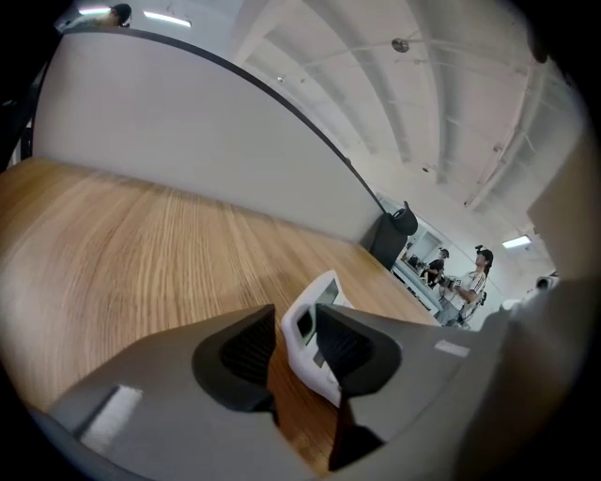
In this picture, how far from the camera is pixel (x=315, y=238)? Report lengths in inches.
16.8 in
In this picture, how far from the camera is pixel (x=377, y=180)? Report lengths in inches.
198.9 in
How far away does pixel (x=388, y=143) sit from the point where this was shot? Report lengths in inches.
154.3 in
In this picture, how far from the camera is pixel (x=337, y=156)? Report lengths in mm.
383 mm
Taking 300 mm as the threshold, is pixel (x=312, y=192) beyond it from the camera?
yes
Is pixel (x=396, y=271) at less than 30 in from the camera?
no
